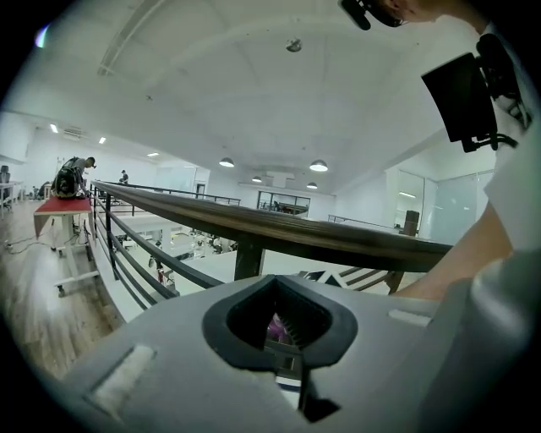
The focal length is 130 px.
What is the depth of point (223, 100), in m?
2.607
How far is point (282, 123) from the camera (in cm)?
342.5
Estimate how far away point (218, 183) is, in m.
6.420
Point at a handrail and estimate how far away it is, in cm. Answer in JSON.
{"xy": [287, 230], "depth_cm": 24.5}
